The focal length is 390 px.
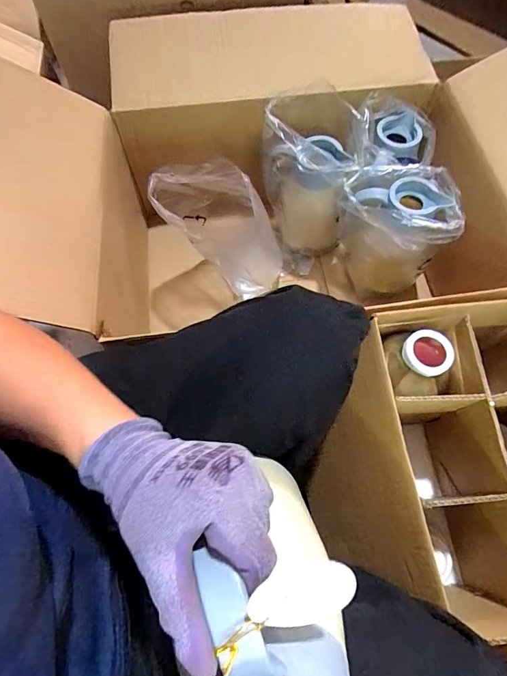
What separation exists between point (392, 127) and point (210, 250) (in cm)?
43.5

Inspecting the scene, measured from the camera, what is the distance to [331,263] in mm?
904

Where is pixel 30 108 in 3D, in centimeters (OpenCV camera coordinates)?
(-46.2, -47.3, 80.3)

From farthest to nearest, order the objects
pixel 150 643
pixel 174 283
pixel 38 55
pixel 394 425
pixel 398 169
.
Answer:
1. pixel 38 55
2. pixel 174 283
3. pixel 398 169
4. pixel 394 425
5. pixel 150 643

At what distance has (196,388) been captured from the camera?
1.410 feet

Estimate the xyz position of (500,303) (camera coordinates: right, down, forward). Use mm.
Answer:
(330, -46, 516)

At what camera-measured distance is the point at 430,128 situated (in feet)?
2.461

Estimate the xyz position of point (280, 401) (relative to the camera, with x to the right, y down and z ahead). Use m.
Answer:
(0.029, 0.069, 0.415)

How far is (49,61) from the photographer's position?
1266mm

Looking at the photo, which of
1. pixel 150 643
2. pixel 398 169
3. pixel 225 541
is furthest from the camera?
pixel 398 169

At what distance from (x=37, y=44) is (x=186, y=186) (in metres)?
0.922

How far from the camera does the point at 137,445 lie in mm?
250

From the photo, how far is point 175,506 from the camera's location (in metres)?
0.212

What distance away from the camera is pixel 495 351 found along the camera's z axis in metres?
0.654

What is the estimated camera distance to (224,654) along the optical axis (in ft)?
0.630

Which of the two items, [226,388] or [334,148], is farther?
[334,148]

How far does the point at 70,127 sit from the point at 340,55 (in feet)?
2.442

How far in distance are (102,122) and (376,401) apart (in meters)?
0.728

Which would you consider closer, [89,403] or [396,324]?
[89,403]

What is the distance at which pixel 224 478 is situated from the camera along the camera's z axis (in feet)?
0.703

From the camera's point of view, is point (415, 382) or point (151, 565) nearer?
point (151, 565)

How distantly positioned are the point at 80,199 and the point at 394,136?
2.597 ft

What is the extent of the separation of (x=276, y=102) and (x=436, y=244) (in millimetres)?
396
